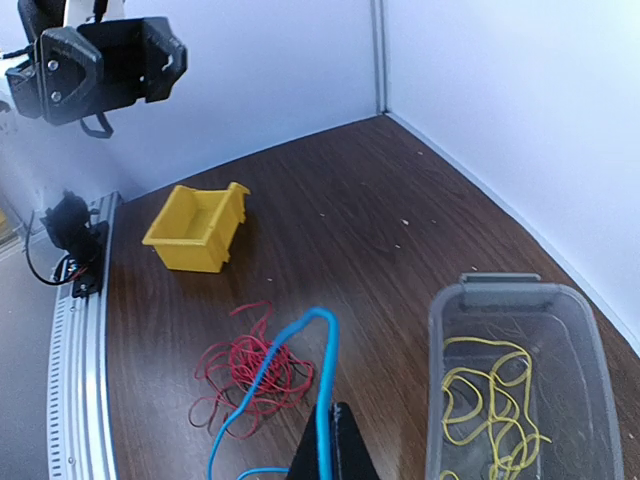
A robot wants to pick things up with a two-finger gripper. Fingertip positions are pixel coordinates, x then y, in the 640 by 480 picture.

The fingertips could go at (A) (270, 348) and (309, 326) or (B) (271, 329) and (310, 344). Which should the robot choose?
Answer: B

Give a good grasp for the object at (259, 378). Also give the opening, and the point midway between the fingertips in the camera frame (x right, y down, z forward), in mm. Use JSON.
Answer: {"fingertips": [[246, 361], [296, 352]], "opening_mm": 64, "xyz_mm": [-66, 145, 395]}

